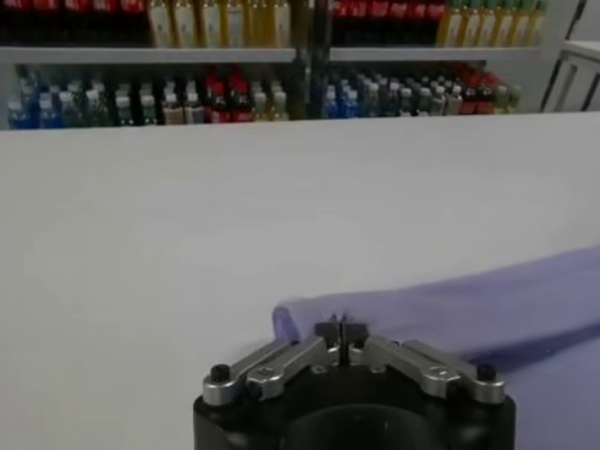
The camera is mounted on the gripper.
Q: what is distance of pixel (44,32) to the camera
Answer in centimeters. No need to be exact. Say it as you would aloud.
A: one hundred fifteen centimetres
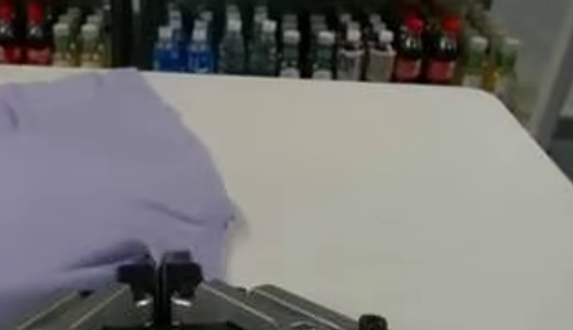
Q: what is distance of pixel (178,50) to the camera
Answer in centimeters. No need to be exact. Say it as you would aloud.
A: one hundred forty-four centimetres
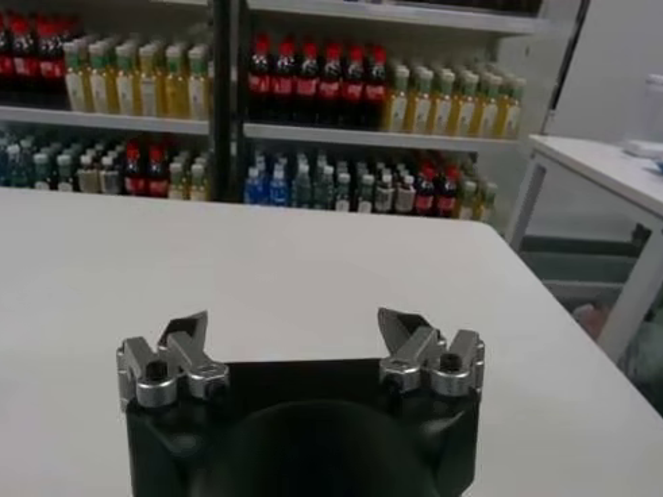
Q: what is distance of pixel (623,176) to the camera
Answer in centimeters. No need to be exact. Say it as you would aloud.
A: one hundred four centimetres
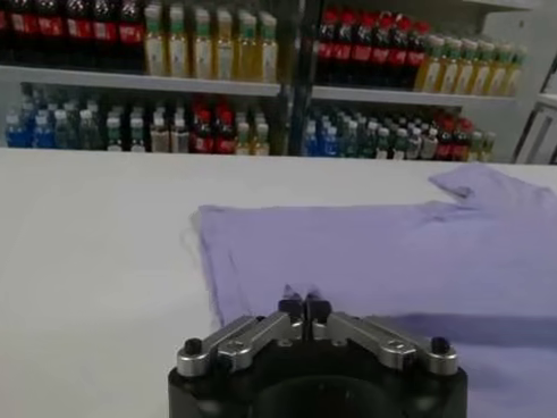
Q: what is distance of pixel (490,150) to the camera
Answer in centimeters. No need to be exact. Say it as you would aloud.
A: one hundred sixty centimetres
